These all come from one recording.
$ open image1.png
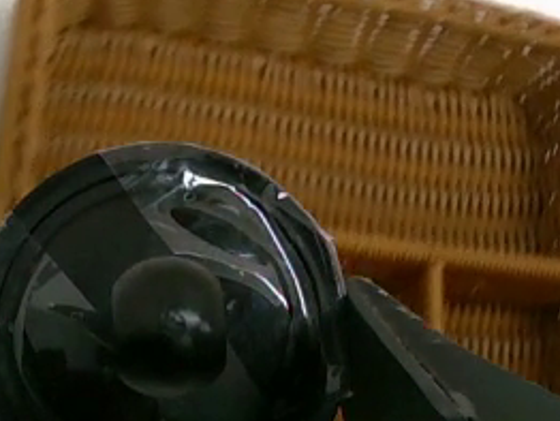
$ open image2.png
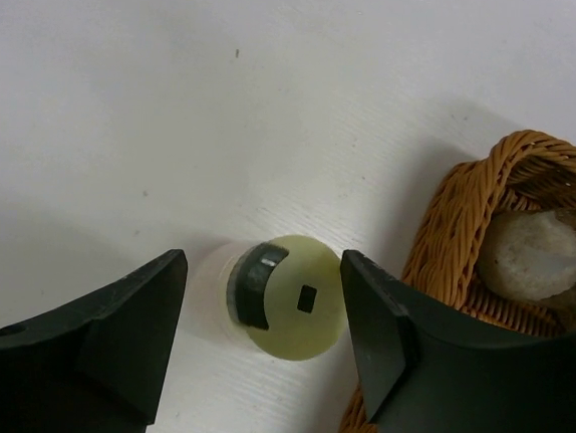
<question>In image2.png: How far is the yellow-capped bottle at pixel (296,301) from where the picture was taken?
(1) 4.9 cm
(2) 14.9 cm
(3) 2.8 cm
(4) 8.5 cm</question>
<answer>(2)</answer>
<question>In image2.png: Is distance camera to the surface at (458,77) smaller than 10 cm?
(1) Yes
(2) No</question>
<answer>(2)</answer>
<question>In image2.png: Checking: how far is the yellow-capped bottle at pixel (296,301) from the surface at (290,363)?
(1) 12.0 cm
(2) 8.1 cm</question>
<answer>(1)</answer>
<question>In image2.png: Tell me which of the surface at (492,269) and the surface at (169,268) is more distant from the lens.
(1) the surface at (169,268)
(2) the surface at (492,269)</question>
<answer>(2)</answer>
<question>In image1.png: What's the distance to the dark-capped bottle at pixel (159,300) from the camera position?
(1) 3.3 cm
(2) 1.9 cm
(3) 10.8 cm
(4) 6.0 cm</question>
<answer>(3)</answer>
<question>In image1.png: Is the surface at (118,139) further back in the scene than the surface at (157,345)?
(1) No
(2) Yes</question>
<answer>(2)</answer>
